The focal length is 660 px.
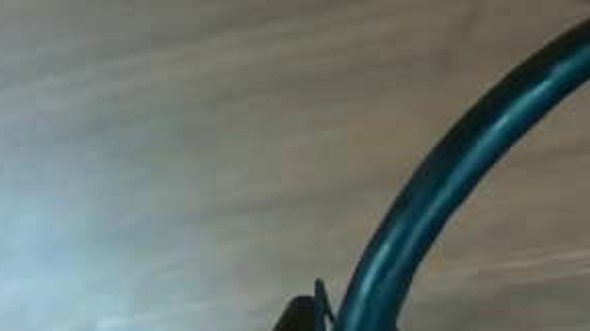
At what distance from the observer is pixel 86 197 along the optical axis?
356 millimetres

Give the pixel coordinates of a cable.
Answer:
[552, 80]

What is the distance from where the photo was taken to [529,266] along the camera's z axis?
0.946 ft

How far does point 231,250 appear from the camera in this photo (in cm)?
32.7

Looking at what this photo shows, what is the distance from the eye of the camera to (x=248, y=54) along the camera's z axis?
353 mm

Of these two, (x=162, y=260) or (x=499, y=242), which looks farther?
(x=162, y=260)

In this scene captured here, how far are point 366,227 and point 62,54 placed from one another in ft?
0.672

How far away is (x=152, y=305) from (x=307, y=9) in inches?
6.64

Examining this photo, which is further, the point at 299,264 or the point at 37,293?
the point at 37,293

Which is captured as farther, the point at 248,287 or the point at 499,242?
the point at 248,287

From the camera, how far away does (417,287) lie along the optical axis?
0.982ft

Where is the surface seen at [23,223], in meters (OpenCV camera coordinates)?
(-0.141, 0.029, 0.361)

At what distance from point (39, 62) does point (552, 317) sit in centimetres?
30.4

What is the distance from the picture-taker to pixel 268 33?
0.354 metres

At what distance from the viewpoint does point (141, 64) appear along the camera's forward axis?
0.369 m

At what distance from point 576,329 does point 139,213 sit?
21.2cm

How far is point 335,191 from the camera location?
32.1cm

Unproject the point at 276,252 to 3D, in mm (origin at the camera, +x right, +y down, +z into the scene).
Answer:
(-8, 40, 321)
